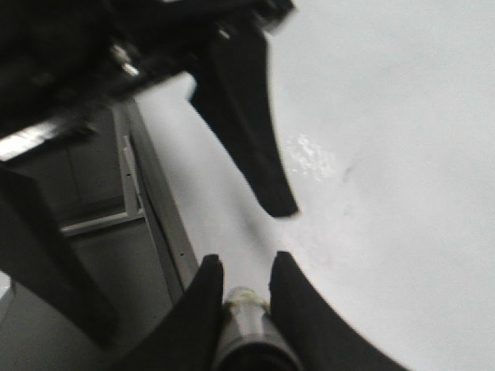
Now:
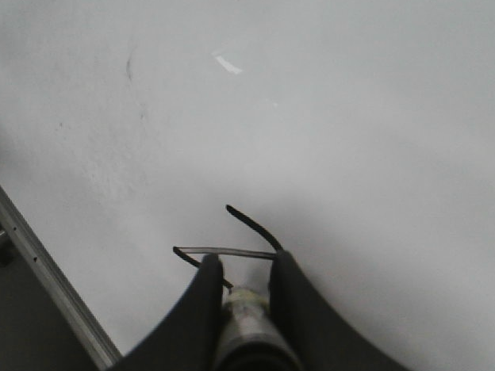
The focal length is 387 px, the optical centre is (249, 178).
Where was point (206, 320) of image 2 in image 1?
on the gripper
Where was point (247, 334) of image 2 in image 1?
on the gripper
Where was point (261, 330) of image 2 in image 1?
on the gripper
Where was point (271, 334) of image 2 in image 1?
on the gripper
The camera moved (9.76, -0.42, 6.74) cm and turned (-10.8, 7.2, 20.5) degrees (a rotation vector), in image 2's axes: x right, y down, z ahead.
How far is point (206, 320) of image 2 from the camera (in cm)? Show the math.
Match in image 1: it moves with the camera, so can't triangulate
Depth ≈ 7.8 cm
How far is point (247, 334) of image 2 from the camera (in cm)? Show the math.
Match in image 1: it moves with the camera, so can't triangulate
Depth ≈ 6.3 cm
